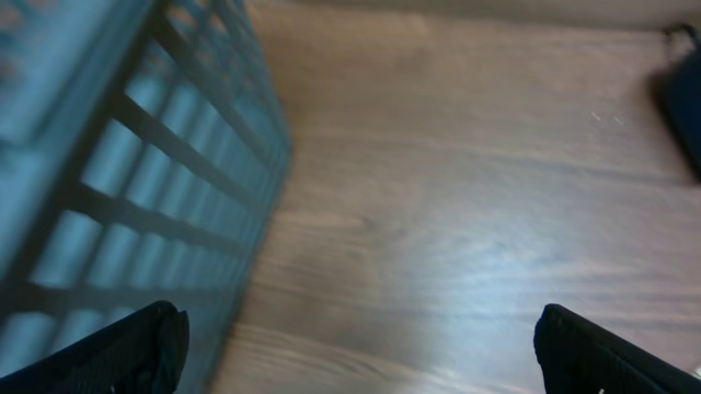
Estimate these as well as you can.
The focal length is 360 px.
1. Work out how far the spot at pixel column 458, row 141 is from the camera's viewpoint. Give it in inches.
Approx. 14.6 inches
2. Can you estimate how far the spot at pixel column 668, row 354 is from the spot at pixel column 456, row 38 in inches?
Approx. 14.2 inches
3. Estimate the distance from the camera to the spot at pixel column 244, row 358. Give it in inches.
Approx. 13.2 inches
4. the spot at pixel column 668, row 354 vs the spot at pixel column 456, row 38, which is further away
The spot at pixel column 456, row 38
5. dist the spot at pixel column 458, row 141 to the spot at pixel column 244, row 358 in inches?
Approx. 11.8 inches
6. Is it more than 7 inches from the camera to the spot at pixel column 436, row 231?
Yes
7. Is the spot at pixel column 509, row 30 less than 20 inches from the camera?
Yes
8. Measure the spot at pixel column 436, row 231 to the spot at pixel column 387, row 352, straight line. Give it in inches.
Approx. 4.8 inches
